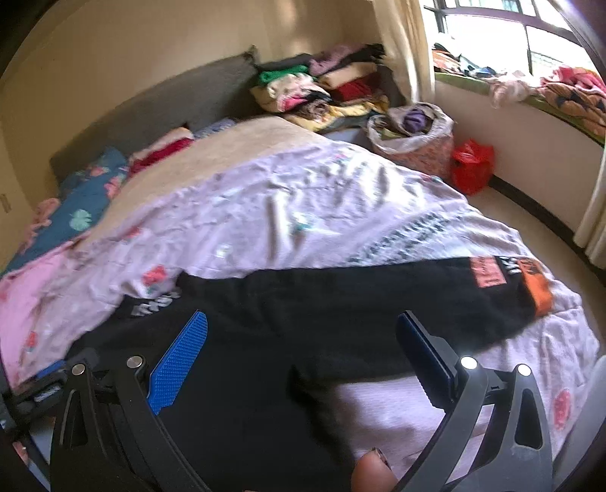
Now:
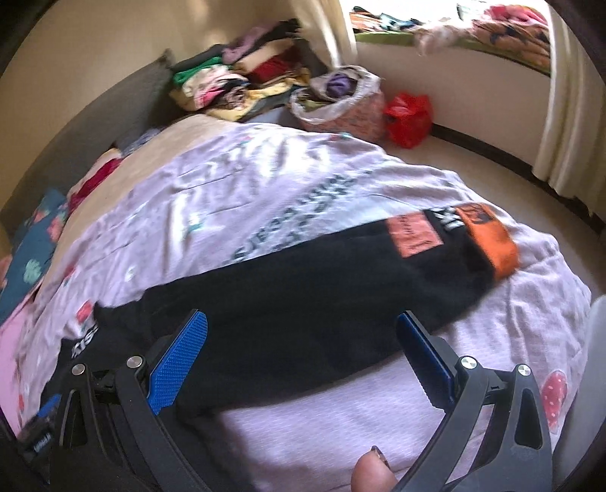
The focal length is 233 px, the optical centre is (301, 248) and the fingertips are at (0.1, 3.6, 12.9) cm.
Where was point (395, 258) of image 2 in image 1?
[475, 287]
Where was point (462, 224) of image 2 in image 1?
[519, 272]
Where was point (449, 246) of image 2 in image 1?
[509, 285]
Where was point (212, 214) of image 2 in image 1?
[321, 219]
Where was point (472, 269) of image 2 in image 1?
[522, 305]
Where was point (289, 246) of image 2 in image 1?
[399, 262]
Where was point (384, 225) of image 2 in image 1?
[469, 262]
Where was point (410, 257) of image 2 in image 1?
[484, 288]
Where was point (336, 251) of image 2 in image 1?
[434, 273]
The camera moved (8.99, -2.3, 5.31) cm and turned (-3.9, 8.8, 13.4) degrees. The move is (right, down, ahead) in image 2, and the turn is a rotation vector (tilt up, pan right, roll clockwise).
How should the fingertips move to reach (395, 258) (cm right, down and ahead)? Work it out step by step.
In image 1: (475, 287)
Lens distortion: too large to triangulate
Estimated depth ≈ 19.0 cm
Right of the camera ≈ 8.2 cm
Down from the camera ≈ 0.9 cm
Offset = (right, down, depth) − fingertips = (8.2, 0.9, 19.0) − (0.1, 3.6, 12.9) = (8.1, -2.7, 6.1) cm
Would closing now pinch that exact spot? no
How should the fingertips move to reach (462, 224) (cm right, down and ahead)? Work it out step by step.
In image 1: (519, 272)
Lens distortion: too large to triangulate
Estimated depth ≈ 18.4 cm
Right of the camera ≈ 15.5 cm
Down from the camera ≈ -2.2 cm
Offset = (right, down, depth) − fingertips = (15.5, -2.2, 18.4) − (0.1, 3.6, 12.9) = (15.4, -5.8, 5.5) cm
Would closing now pinch that exact spot? no
